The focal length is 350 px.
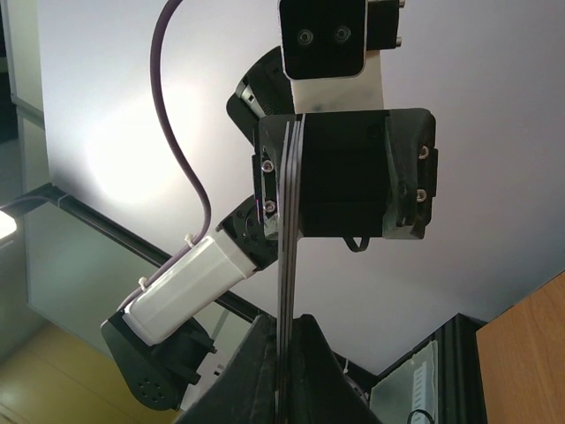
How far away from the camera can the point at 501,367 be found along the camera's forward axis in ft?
1.449

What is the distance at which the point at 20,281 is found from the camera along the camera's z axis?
136.9cm

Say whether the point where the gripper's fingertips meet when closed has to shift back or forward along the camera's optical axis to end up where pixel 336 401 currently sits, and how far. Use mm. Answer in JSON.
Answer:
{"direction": "back", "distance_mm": 42}

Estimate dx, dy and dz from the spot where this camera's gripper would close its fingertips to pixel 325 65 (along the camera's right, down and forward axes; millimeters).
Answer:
(21, -107, 81)

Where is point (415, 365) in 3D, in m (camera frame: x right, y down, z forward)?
(0.253, 0.294, 0.651)

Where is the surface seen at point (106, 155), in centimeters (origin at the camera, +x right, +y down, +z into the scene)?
(-37.3, -11.6, 72.9)

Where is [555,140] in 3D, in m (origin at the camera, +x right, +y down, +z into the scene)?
(0.344, -0.088, 0.429)

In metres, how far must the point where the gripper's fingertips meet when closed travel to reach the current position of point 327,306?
0.663

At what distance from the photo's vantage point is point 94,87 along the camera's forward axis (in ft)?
2.114

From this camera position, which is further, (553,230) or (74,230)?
(74,230)

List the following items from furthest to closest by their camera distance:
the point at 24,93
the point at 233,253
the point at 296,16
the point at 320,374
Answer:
the point at 24,93 > the point at 233,253 > the point at 296,16 > the point at 320,374

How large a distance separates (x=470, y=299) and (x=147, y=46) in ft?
2.275

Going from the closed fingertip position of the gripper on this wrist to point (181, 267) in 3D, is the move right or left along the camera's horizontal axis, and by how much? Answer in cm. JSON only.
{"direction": "left", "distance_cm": 10.1}

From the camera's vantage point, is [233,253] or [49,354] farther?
[49,354]

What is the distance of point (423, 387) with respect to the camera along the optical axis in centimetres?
58.6

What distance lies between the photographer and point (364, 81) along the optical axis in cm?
18.3

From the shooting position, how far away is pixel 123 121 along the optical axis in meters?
0.663

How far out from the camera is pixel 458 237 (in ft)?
1.784

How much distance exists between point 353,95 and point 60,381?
2.859 m

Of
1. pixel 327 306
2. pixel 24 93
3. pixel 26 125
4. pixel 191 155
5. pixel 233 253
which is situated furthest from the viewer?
pixel 26 125

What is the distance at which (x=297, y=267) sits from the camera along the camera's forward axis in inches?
27.53

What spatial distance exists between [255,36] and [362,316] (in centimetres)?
55.3

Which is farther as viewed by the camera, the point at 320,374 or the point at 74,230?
the point at 74,230

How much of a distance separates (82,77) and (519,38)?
0.696m

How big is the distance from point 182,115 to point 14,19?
52.2 cm

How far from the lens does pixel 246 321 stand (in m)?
0.793

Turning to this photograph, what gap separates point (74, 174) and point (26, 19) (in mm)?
344
